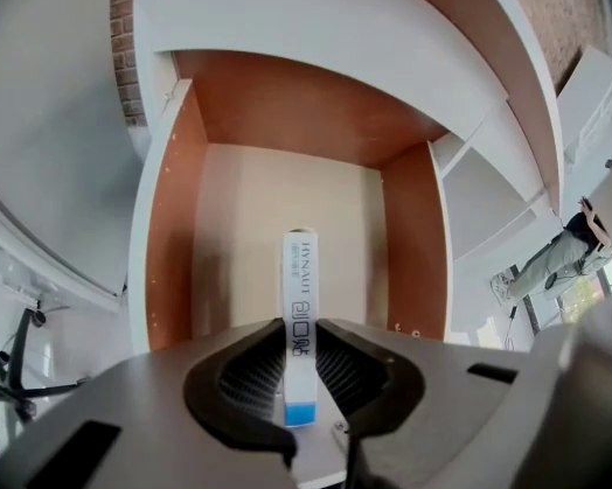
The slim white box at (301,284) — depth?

Its depth is about 10 cm.

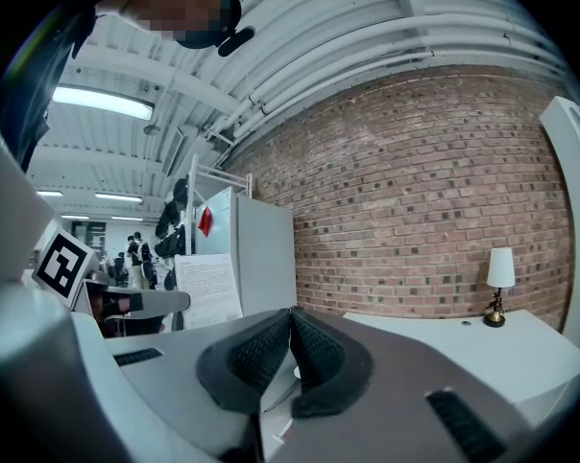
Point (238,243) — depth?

Its depth is about 70 cm.

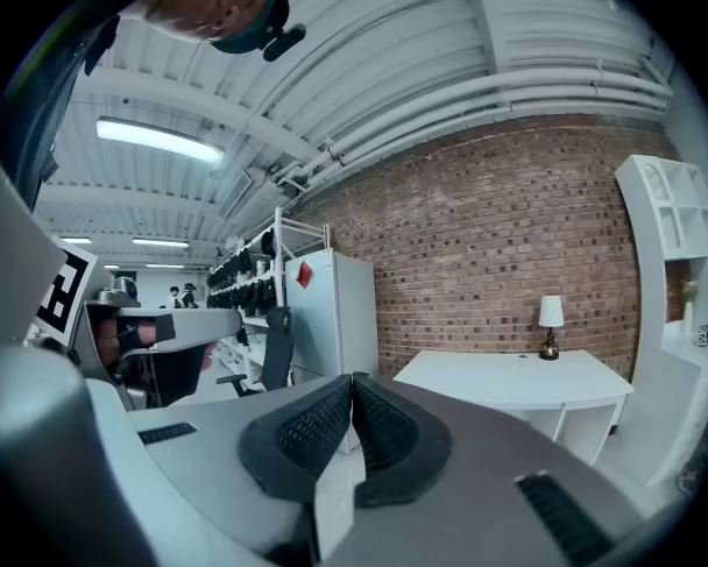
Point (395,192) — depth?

Its depth is about 146 cm.

